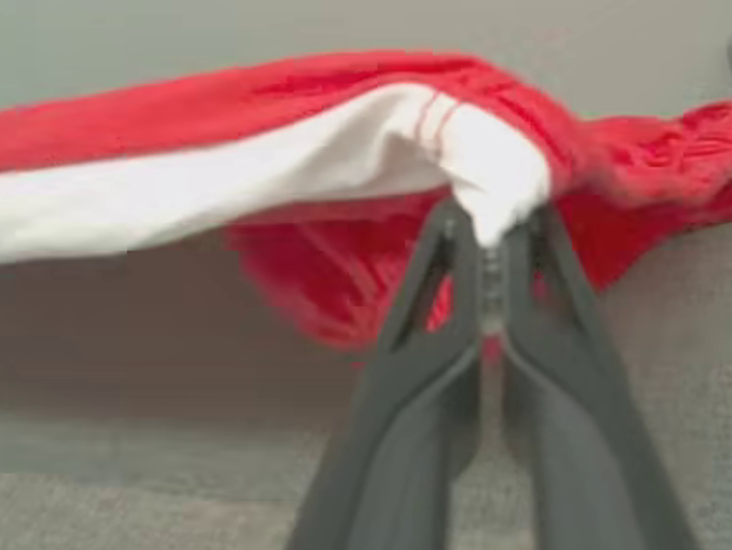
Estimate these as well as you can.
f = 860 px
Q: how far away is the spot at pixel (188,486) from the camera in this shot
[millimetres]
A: 211 millimetres
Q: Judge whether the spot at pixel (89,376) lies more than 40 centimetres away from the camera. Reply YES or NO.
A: NO
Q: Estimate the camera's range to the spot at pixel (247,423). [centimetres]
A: 21.9 centimetres
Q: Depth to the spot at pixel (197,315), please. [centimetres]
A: 25.8 centimetres
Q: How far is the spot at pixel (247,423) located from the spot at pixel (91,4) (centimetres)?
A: 51.0 centimetres
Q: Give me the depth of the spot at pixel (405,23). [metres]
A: 0.544 metres
